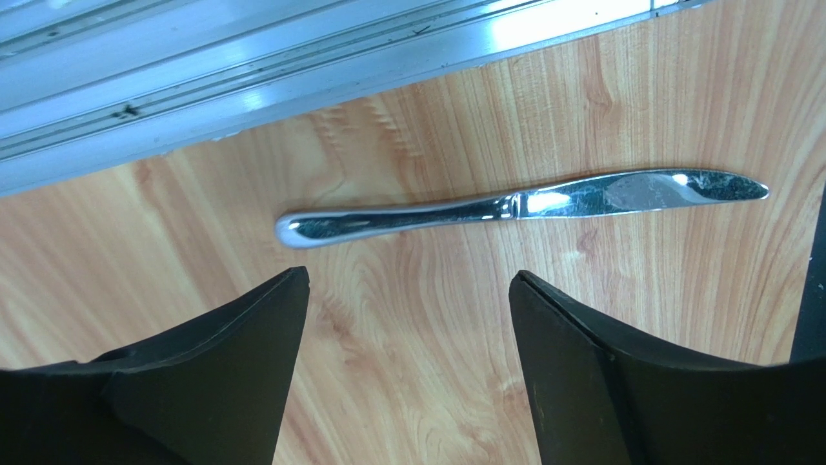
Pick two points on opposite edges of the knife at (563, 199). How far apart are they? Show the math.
Actual size ≈ 18.6 cm
Endpoints: (275, 230), (752, 179)
Apparent size = √((752 − 275)² + (230 − 179)²) = 480 px
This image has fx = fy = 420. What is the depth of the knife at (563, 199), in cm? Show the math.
Distance from the camera = focal length × actual size / apparent size = 420 × 18.6 / 480 = 16.3 cm
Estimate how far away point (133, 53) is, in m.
0.15
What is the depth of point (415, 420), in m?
0.23
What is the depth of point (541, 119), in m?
0.15
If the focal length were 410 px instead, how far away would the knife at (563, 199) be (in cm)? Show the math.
Distance from the camera = focal length × actual size / apparent size = 410 × 18.6 / 480 = 15.9 cm
